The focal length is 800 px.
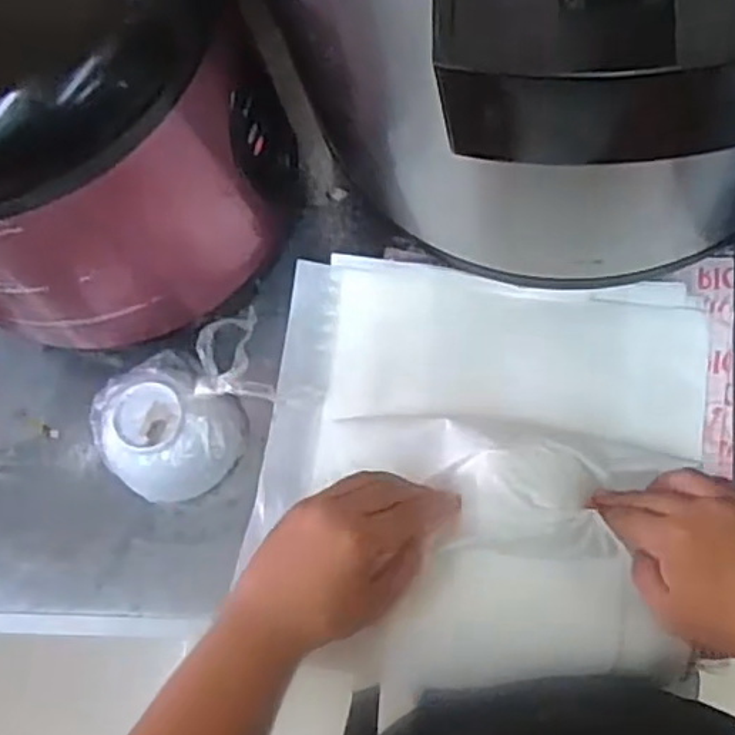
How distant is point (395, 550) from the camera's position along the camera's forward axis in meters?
0.463

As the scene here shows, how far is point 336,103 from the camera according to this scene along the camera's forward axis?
504mm

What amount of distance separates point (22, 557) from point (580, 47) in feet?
1.561

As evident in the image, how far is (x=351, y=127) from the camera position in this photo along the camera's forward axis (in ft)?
1.709

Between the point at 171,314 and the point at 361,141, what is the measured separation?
0.175 metres

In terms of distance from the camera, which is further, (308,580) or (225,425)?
(225,425)

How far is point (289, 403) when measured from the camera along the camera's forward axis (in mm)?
559

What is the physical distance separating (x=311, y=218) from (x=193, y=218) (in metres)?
0.115

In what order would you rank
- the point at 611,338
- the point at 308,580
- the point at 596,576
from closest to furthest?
the point at 308,580
the point at 596,576
the point at 611,338

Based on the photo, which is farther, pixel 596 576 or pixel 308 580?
pixel 596 576

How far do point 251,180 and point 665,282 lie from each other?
0.283 meters

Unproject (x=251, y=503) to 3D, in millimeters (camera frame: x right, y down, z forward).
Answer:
(-76, 96, 548)

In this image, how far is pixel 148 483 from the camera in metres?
0.528

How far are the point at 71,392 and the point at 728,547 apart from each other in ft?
1.514

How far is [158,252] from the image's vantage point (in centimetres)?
54.3

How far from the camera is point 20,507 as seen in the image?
577 millimetres

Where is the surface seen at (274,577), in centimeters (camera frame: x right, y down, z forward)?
(-4.8, 11.5, 42.6)

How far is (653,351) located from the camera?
0.533 m

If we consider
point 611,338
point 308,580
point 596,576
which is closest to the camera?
point 308,580

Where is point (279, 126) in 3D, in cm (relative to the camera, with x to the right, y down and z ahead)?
(-5.2, -14.9, 55.0)

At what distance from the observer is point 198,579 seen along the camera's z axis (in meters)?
0.536

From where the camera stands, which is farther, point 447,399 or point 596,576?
point 447,399

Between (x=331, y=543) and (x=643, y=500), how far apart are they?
0.578 ft
